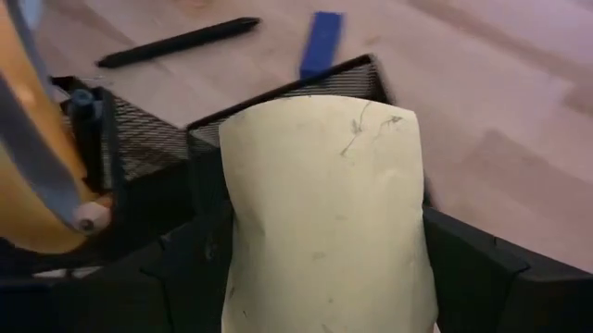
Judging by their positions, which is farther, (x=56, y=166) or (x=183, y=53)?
(x=183, y=53)

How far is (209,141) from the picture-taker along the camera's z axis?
0.17 m

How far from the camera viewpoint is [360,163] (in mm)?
83

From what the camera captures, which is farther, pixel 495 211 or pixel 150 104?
pixel 150 104

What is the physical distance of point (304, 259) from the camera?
0.08 m

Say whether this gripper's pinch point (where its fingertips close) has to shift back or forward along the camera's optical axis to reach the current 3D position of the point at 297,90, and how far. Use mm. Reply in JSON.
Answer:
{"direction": "forward", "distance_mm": 41}

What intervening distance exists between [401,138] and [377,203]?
0.83 inches

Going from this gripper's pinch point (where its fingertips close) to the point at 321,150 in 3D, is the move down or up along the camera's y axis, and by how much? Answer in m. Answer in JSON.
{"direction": "up", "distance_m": 0.022}

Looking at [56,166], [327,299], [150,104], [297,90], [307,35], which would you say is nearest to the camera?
[327,299]

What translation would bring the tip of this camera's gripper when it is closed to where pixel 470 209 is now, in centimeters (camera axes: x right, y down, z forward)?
(8.3, 0.5, 5.1)

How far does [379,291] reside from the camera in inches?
3.16

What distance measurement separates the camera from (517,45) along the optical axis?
6.73 inches

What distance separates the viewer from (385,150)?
85mm

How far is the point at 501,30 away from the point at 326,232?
0.18 metres

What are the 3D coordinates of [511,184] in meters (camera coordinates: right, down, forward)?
(0.114, 0.010, 0.158)

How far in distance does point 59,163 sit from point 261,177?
0.236 feet

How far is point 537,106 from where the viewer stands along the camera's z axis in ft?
0.53

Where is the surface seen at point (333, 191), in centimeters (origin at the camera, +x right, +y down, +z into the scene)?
(1.0, 0.7, 8.1)

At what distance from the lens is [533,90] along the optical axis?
16.4 centimetres

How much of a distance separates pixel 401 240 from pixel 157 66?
0.759ft

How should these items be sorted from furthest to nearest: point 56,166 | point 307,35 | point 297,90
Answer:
point 307,35 → point 297,90 → point 56,166

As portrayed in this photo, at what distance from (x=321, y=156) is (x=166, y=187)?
0.15 meters

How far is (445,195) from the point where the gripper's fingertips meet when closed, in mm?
91

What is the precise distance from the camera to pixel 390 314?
0.08 m

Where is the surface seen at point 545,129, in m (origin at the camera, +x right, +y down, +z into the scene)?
(0.133, -0.018, 0.159)
